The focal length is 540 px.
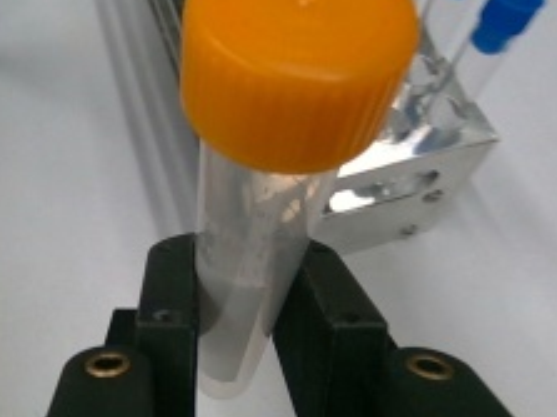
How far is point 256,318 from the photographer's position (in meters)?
0.09

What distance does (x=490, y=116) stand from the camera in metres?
0.33

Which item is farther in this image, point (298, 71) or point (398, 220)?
point (398, 220)

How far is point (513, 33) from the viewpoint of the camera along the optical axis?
193 mm

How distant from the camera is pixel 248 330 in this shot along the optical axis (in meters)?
0.09

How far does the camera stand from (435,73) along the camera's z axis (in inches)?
9.28

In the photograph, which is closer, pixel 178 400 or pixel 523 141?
pixel 178 400

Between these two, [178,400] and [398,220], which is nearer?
[178,400]

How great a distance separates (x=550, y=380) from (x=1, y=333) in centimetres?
24.5

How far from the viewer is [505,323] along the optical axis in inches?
10.40

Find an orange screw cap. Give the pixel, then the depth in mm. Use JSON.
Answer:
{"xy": [298, 63], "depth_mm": 43}

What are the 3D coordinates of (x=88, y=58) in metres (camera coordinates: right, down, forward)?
(-0.117, -0.093, 0.325)

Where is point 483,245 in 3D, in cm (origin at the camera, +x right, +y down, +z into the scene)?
(9.8, 1.9, 28.4)

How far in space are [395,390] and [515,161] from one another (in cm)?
27.3

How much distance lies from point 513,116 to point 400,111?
13.3 cm

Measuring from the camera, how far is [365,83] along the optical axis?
0.04m

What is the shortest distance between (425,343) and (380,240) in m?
0.05

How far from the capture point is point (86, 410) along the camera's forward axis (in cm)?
5.7
